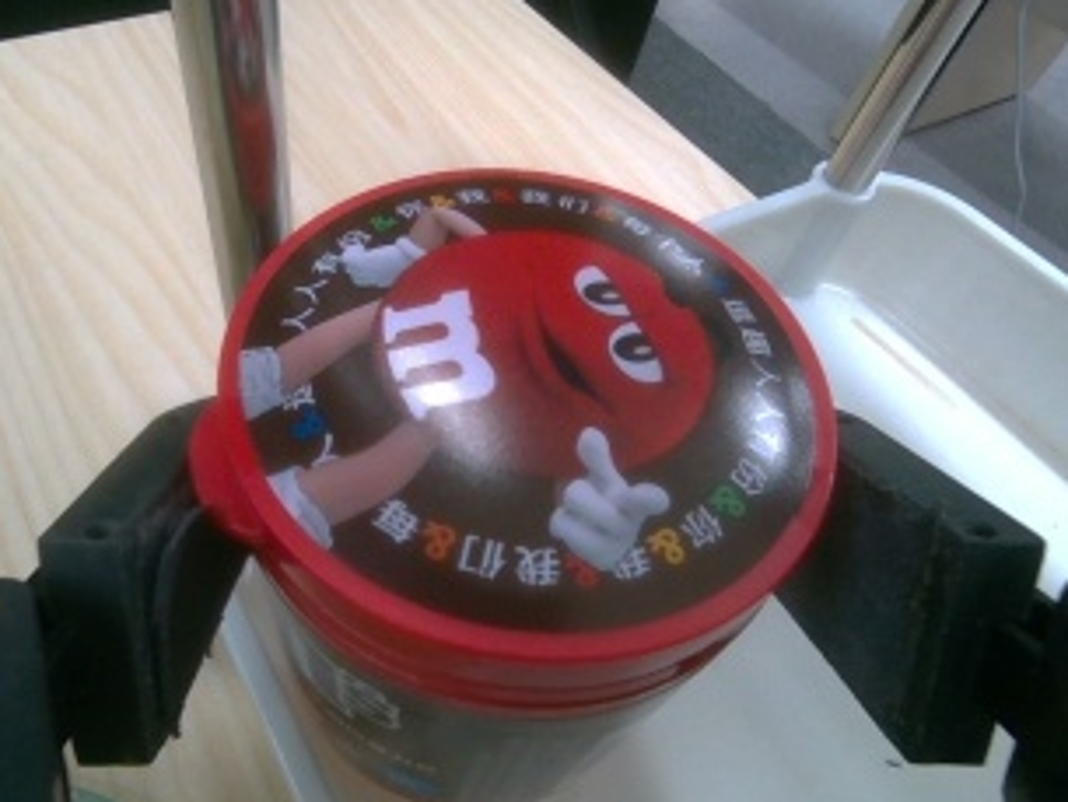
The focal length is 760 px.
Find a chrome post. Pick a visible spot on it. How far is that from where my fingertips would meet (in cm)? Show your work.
Where the fingertips would meet: at (489, 432), depth ≈ 11.2 cm
Chrome post: at (229, 127), depth ≈ 9.5 cm
Forward = object depth - fingertip depth = 9.5 - 11.2 = -1.7 cm
Right of the fingertips ≈ -3.4 cm
Down from the fingertips ≈ -3.9 cm
Total distance = √(forward² + right² + down²) = √((-1.7)² + (-3.4)² + (-3.9)²) = 5.4 cm
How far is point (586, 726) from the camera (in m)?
0.072
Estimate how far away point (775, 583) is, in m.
0.059
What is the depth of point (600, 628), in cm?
5.7
